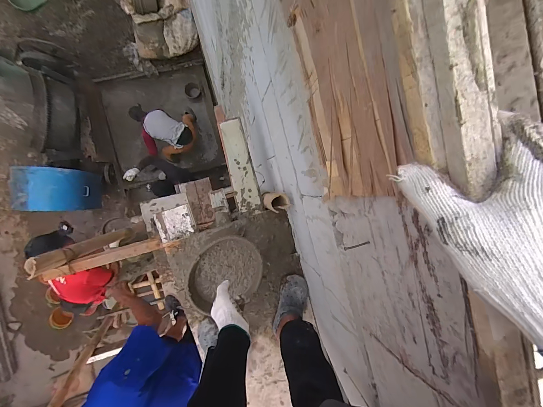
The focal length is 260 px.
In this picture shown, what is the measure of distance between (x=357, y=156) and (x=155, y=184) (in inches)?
99.50

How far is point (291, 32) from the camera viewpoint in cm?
47.1

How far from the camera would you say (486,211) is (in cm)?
17.6

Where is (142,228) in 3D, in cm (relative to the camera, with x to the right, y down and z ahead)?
(-96.7, 18.7, 196.6)

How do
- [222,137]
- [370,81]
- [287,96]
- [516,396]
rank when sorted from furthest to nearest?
[222,137] > [287,96] > [370,81] > [516,396]

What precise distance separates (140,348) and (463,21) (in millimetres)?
1176

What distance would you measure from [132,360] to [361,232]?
92.7 centimetres

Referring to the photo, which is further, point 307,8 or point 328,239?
point 328,239

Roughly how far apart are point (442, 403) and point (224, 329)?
1.256ft

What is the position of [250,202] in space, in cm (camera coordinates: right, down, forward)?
(-8.1, -0.5, 100.4)

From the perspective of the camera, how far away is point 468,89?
0.185m

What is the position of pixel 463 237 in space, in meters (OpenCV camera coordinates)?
(0.129, 0.023, 0.176)

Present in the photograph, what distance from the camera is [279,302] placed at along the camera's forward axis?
103.8 centimetres

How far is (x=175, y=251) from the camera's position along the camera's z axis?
3.109ft

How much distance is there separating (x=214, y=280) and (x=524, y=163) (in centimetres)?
83.7

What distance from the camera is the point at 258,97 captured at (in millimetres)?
935

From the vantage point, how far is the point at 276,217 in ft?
3.357

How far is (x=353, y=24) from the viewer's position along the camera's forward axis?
29.5 cm

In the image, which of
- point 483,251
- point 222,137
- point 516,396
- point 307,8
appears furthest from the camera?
point 222,137

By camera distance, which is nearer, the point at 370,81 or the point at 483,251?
the point at 483,251

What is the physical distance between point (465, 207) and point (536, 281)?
56 mm

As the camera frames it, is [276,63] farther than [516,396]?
Yes

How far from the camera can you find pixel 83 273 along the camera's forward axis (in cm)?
182.9
